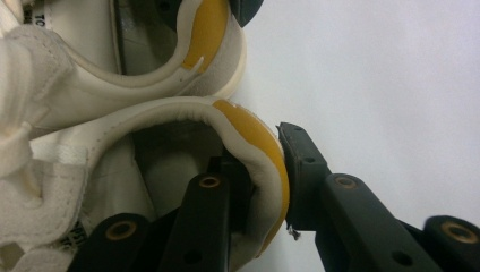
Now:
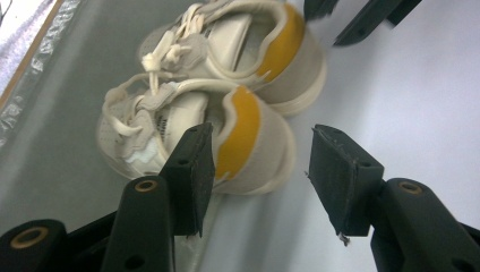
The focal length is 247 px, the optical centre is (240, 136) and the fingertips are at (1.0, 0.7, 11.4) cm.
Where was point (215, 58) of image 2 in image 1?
[90, 63]
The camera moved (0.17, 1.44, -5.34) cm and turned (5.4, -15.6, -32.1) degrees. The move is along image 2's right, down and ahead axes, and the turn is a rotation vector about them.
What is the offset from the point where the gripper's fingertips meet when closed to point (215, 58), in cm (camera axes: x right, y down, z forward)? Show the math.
Match in image 1: (90, 63)
Lens distortion: small
With the camera's turn undone = (90, 63) rotated by (-5.4, 15.6, 32.1) degrees = (217, 49)
Parallax in y = 49 - 58 = -9 px, too small to triangulate
Estimated depth: about 14.9 cm
Right of the camera = (x - centre x) * depth / focal length = (215 - 240) * 14.9 / 247 = -1.5 cm
Down from the camera = (y - centre y) * depth / focal length = (58 - 136) * 14.9 / 247 = -4.7 cm
From the fingertips = (right, down, depth) - fingertips = (-1.5, -4.7, 14.9) - (1.0, 0.7, 11.4) = (-2.5, -5.4, 3.5) cm
Would closing now pinch that exact spot? no
